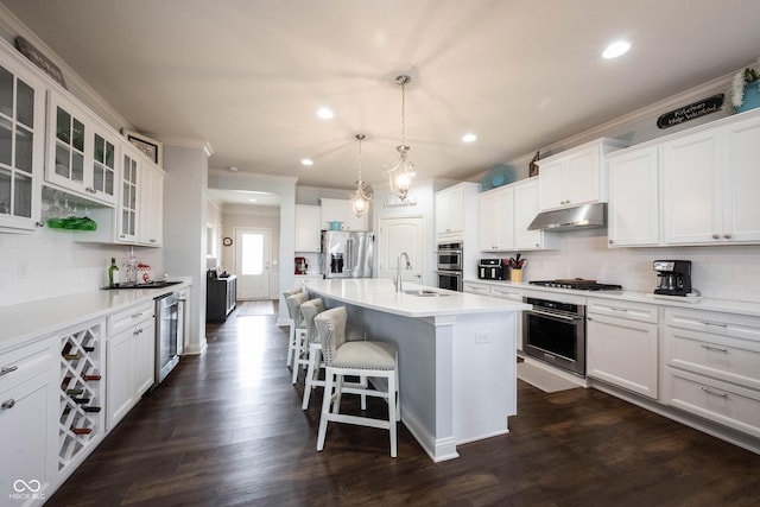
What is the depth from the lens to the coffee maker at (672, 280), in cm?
242.2
